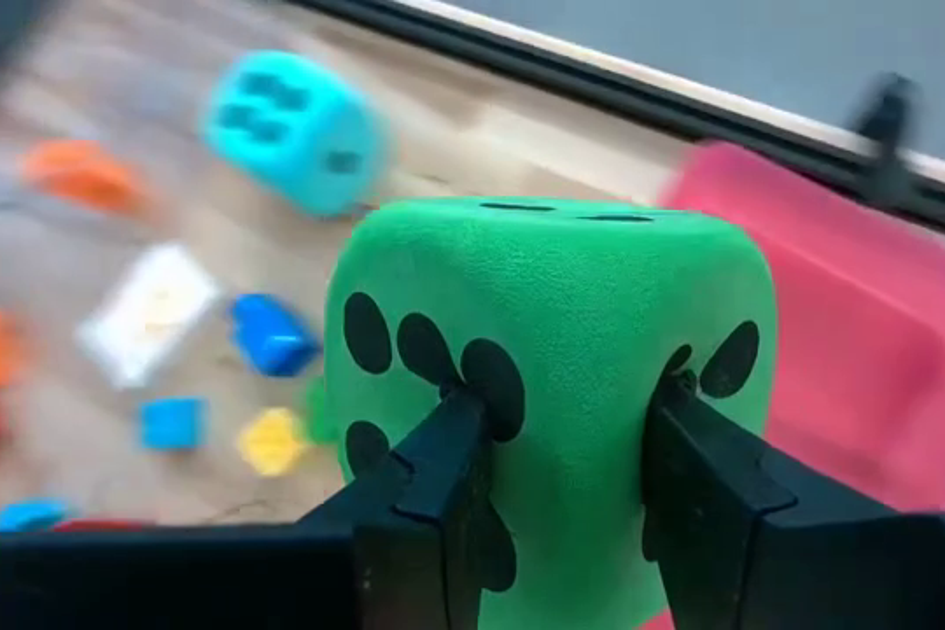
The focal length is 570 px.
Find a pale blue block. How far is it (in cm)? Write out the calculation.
Position in the image: (293, 125)
Opposite edges: (263, 182), (335, 75)
Span in the image = sqrt((335 - 263)^2 + (182 - 75)^2) = 129 px
Actual span ≈ 8.1 cm
Distance from the camera = focal length * actual span / span in the image = 570 * 8.1 / 129 = 35.8 cm
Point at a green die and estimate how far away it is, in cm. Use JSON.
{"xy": [541, 300], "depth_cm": 8.5}
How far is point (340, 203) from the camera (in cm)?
39.9
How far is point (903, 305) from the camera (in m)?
0.32
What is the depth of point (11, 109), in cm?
51.8
